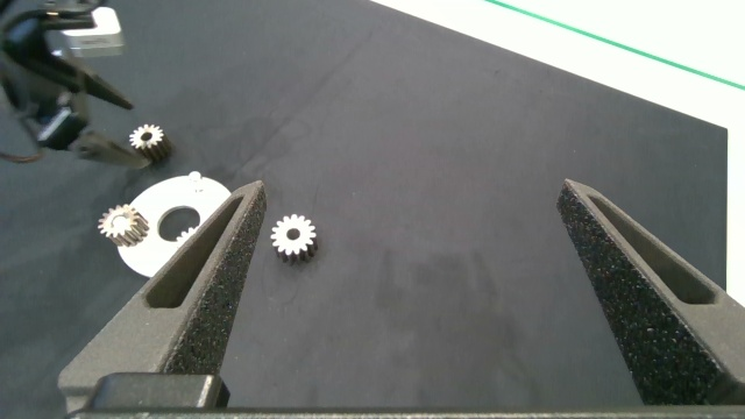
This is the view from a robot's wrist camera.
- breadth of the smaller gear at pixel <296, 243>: 5 centimetres
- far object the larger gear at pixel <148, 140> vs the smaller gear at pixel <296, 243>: the larger gear
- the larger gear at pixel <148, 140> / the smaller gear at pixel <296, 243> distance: 26 centimetres
